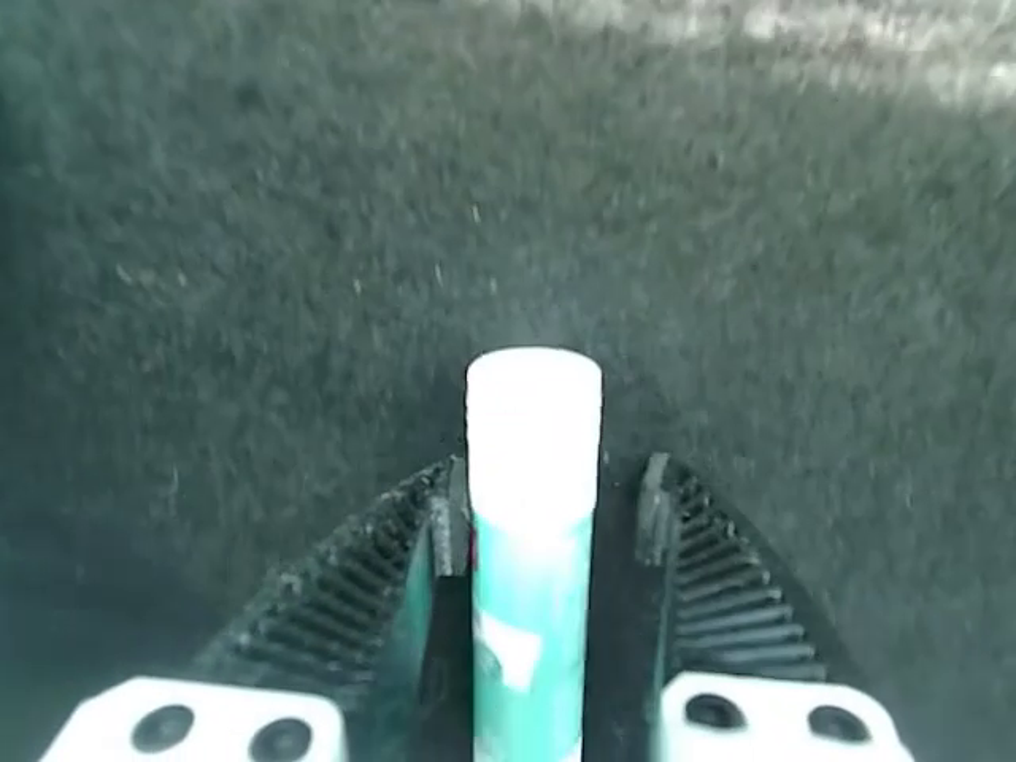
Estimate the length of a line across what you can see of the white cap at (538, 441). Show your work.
True span ≈ 2.1 cm
Edge pixels: (467, 441), (599, 441)
Span in the image = 599 − 467 = 132 px
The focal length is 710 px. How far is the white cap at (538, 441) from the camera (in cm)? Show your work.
Depth = focal length × true span / span in the image = 710 × 2.1 / 132 = 11.3 cm
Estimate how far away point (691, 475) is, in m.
0.120
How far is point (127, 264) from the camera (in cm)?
11.5
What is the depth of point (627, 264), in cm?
11.6
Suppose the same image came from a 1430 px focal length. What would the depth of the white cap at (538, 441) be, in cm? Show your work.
Depth = focal length × true span / span in the image = 1430 × 2.1 / 132 = 22.8 cm
